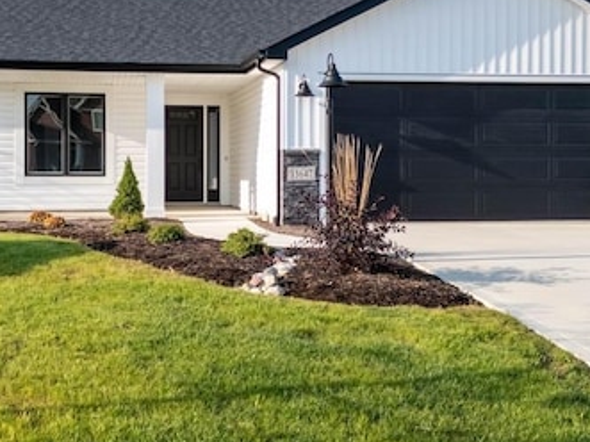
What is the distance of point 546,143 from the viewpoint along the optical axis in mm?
13635

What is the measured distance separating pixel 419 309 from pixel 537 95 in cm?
856

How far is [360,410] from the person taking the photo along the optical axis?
3919 millimetres

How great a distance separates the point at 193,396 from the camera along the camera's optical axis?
3.99 metres

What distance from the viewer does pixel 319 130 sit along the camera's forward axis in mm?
12695

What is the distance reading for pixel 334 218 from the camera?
738 cm

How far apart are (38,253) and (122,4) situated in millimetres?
9312

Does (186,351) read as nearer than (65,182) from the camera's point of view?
Yes

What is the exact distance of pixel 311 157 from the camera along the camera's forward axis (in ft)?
41.6

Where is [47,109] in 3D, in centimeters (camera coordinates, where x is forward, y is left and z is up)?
(1444, 492, 221)

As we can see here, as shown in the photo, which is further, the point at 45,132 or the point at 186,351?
the point at 45,132

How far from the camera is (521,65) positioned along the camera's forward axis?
13.3m

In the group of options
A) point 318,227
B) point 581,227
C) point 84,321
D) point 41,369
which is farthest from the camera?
point 581,227

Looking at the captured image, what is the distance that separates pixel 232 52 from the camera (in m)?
14.2

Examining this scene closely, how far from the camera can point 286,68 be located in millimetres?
12458

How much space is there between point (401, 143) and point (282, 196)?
2301 millimetres

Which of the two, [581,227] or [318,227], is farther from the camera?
[581,227]

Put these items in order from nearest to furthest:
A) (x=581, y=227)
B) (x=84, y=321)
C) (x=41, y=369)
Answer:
1. (x=41, y=369)
2. (x=84, y=321)
3. (x=581, y=227)

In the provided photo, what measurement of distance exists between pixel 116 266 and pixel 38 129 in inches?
314

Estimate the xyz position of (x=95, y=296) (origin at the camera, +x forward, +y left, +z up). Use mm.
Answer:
(6119, 1661, -630)

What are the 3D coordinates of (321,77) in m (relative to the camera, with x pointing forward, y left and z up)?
(12.63, -0.44, 2.42)

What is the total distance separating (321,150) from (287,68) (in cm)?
149

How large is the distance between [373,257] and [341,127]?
5718 millimetres
